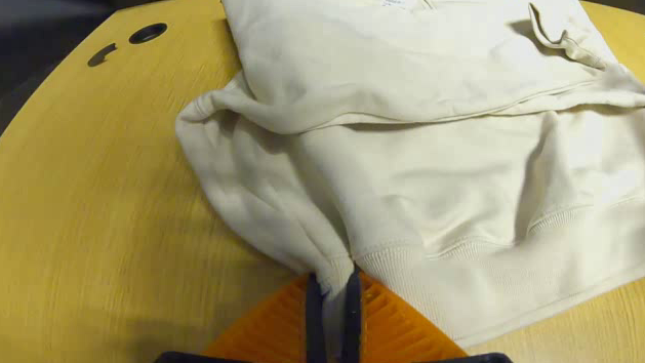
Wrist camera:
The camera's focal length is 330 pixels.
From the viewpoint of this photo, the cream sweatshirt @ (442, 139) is 19 cm away.
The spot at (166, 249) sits 18 cm from the camera.
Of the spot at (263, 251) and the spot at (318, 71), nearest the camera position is the spot at (263, 251).
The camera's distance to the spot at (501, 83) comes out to 21 cm.
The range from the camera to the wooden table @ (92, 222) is 19 cm.
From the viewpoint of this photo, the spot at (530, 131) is 19 cm away.
